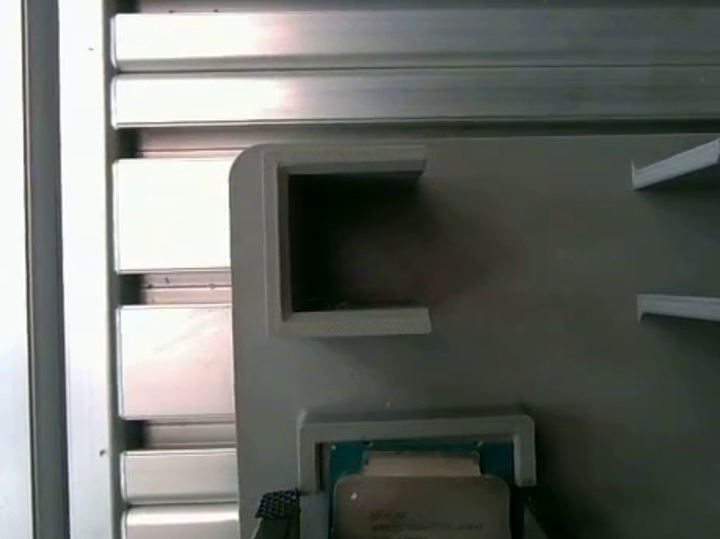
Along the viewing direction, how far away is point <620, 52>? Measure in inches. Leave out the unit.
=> 6.8
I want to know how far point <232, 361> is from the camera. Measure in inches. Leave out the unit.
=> 6.7
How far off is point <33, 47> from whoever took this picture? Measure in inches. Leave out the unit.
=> 6.7
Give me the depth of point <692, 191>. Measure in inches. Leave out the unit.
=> 6.5
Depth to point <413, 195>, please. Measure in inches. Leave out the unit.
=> 6.5
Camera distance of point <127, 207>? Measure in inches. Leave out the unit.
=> 6.7
